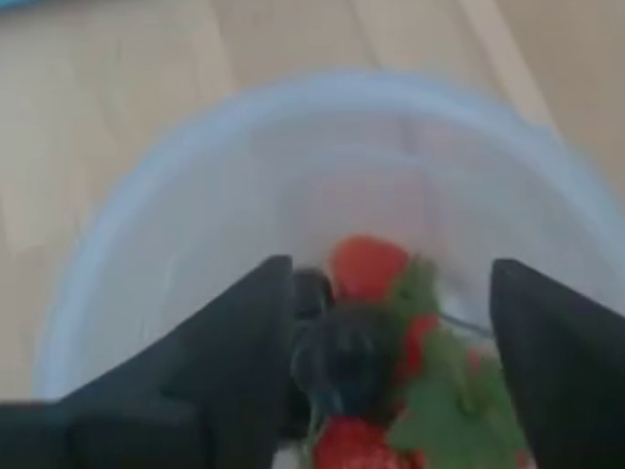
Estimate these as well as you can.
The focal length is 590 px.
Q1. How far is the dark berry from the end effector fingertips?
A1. approx. 3.6 cm

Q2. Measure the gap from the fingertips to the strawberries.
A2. approx. 4.8 cm

